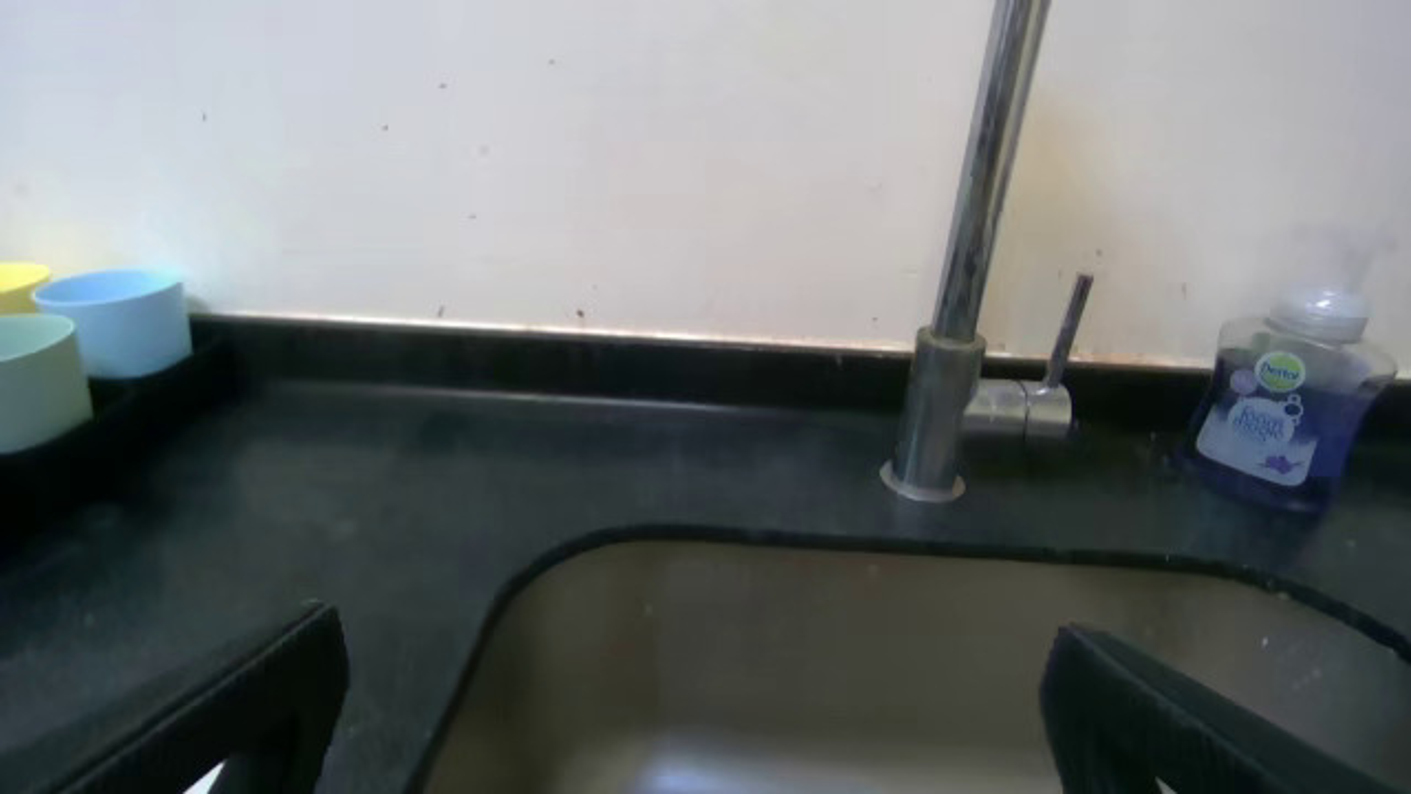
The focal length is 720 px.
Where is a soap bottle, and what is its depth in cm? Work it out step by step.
Position in the image: (1301, 378)
Endpoints: (1261, 501), (1327, 290)
Span in the image = √((1327 - 1261)² + (501 - 290)²) = 221 px
Physical span ≈ 12.0 cm
Distance from the camera = focal length · physical span / span in the image = 720 · 12.0 / 221 = 39.1 cm
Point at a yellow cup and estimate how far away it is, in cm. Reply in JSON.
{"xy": [23, 274], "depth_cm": 45.8}
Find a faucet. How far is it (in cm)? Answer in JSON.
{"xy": [957, 404], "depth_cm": 38.0}
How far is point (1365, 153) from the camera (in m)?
0.420
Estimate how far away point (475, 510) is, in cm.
37.7
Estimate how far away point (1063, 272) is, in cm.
45.8
